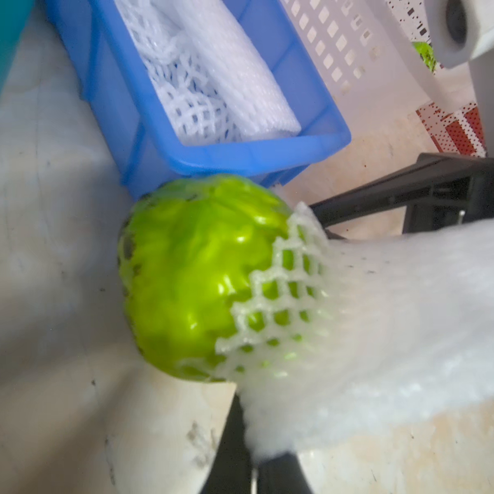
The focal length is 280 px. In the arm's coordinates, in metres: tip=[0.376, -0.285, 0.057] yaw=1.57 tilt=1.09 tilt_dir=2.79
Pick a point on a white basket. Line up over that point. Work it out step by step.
White basket: pixel (378, 79)
Where the gripper would land: (199, 403)
Error right in the picture ~ 0.068 m
Error up in the picture ~ 0.171 m
Picture right, in the arm's axes = (cos(yaw), sin(yaw)) = (cos(1.57), sin(1.57)) = (0.001, 1.000)
Picture up, in the arm's axes = (-sin(yaw), cos(yaw)) = (-1.000, 0.001)
Move = error right * picture right + error up * picture up = 0.068 * (0.001, 1.000) + 0.171 * (-1.000, 0.001) = (-0.171, 0.068) m
Target = tip + move = (0.376, -0.285) + (-0.171, 0.068) = (0.205, -0.217) m
Distance to move = sqrt((-0.171)**2 + 0.068**2) = 0.184 m
Lined up before the move (within 0.02 m)? 0.184 >= 0.02, so no
